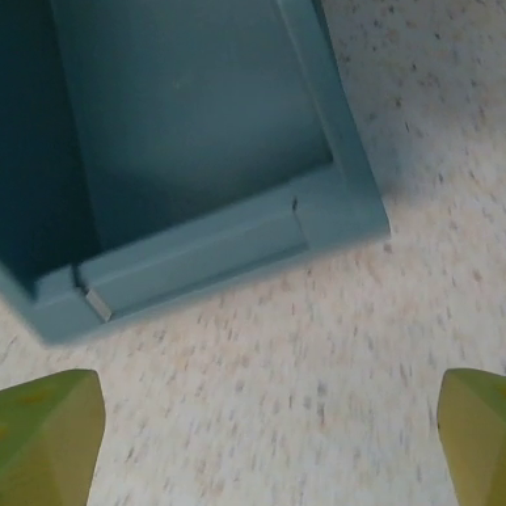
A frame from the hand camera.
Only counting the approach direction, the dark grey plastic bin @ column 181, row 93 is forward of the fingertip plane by 208 mm.
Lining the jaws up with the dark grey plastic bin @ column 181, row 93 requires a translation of 46 mm left and 2 mm up.
